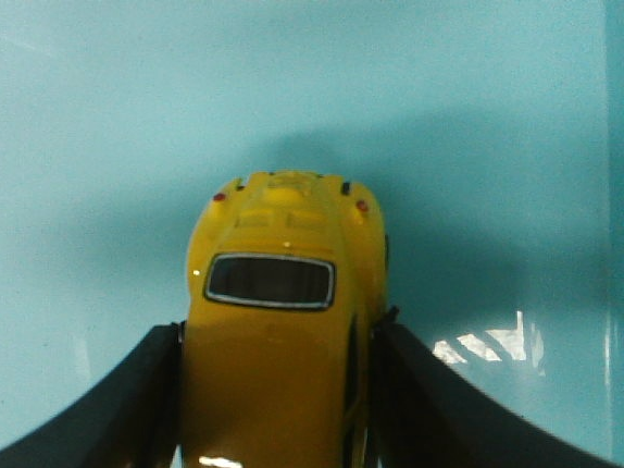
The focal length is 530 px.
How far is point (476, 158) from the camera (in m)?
0.159
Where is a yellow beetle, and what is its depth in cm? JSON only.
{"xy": [287, 258], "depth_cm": 10.8}
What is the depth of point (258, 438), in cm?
9.9
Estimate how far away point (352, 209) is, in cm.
11.9
